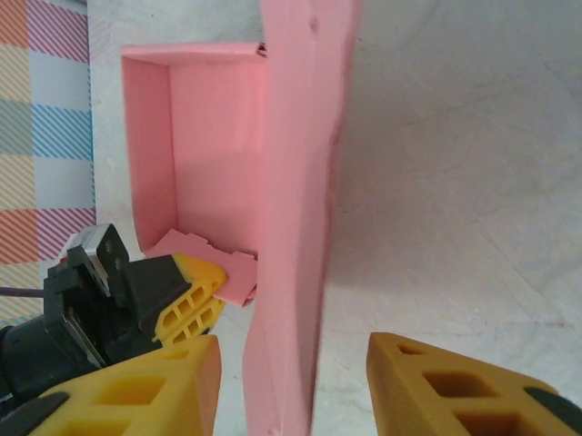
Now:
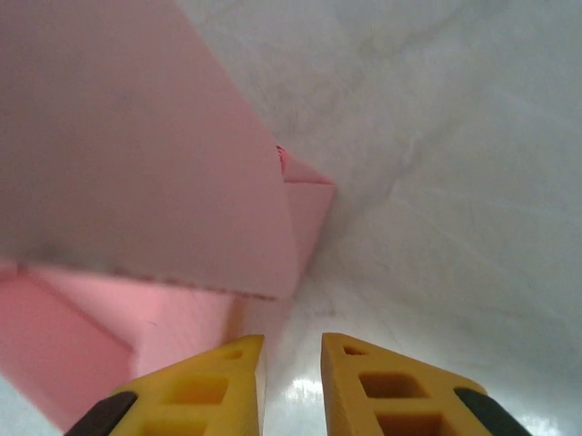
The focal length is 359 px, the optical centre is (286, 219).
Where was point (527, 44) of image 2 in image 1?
out of view
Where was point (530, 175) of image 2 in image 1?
out of view
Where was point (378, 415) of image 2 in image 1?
on the gripper
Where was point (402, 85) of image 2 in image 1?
out of view
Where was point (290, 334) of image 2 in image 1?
[520, 335]
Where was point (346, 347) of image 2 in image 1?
on the gripper
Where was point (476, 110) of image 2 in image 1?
out of view
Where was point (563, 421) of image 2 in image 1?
out of view
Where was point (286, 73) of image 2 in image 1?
[533, 148]
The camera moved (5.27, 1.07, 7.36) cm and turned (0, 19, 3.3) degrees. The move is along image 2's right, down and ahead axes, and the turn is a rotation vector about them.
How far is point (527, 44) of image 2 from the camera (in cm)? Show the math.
Same point in image 1: out of view, so can't triangulate
Depth: about 8.9 cm
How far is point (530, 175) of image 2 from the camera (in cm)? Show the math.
Same point in image 1: out of view, so can't triangulate
Depth: about 9.1 cm
